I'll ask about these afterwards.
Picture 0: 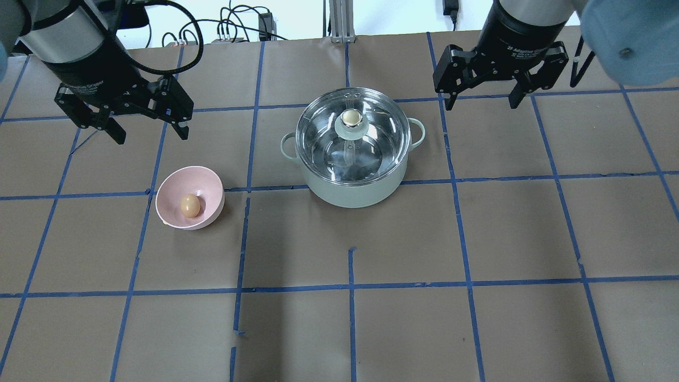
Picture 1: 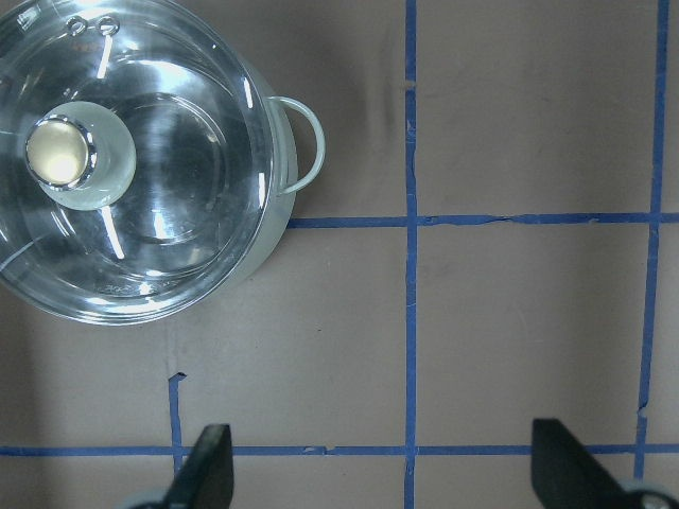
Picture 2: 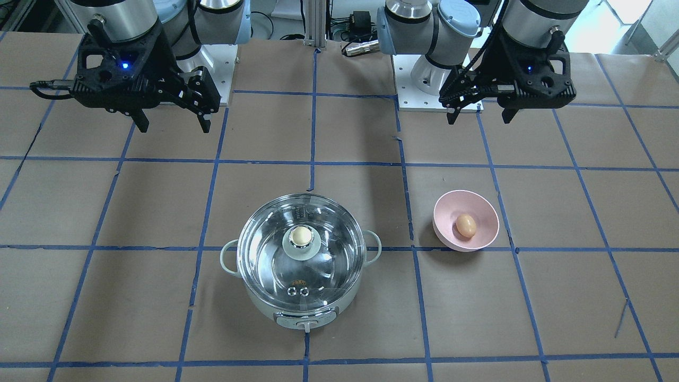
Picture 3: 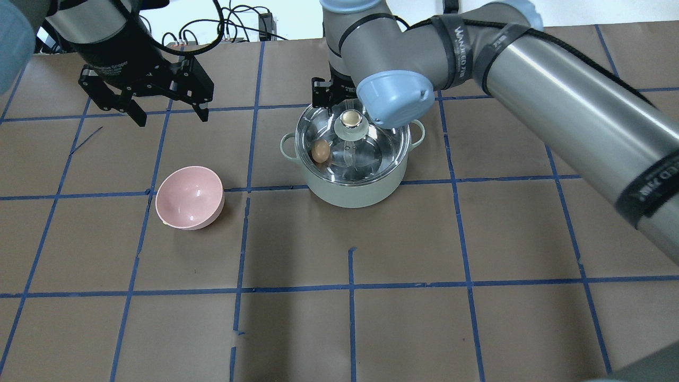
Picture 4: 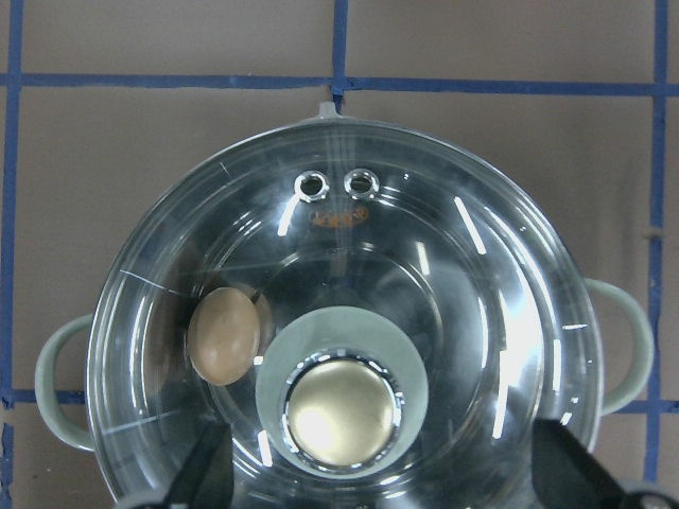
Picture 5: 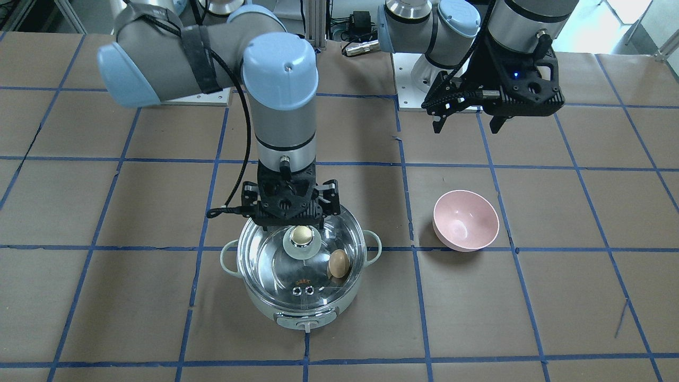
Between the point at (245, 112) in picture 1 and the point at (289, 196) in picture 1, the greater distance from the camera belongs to the point at (289, 196) in picture 1.
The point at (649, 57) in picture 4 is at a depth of 36.3 centimetres.
